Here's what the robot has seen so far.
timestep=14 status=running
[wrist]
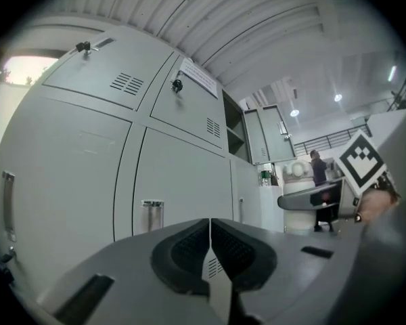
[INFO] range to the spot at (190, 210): 21.9 centimeters.
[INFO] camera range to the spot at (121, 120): 16.5 centimeters.
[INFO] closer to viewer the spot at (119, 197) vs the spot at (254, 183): The spot at (119, 197).
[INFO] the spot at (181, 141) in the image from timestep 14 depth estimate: 25.3 centimeters.
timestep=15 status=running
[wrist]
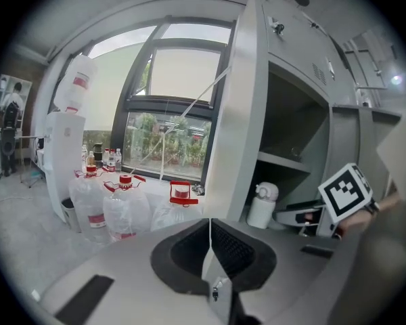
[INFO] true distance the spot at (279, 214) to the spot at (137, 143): 110.8 centimeters.
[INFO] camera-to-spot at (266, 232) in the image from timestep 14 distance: 6.3 centimeters.
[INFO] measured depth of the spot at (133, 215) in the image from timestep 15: 37.0 centimeters.
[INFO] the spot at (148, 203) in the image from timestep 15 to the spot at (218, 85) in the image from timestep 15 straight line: 101.0 centimeters.
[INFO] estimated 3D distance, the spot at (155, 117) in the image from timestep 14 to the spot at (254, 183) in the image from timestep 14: 51.0 centimeters.
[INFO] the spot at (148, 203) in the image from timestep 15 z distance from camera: 44.2 centimeters.
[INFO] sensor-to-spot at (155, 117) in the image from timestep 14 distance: 21.9 centimeters.
